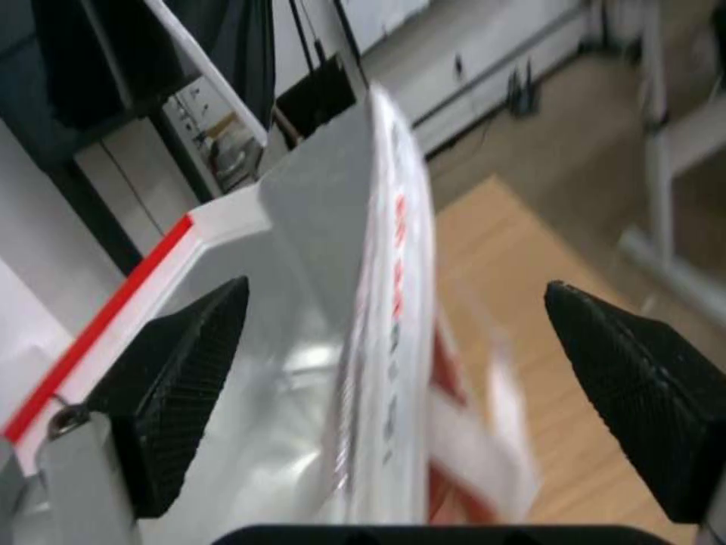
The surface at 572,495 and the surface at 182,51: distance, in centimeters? 117.4 centimeters
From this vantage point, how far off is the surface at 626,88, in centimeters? 195.6 centimeters
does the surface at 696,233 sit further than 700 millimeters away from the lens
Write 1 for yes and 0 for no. 1
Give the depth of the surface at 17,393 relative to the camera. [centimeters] 75.1 centimeters
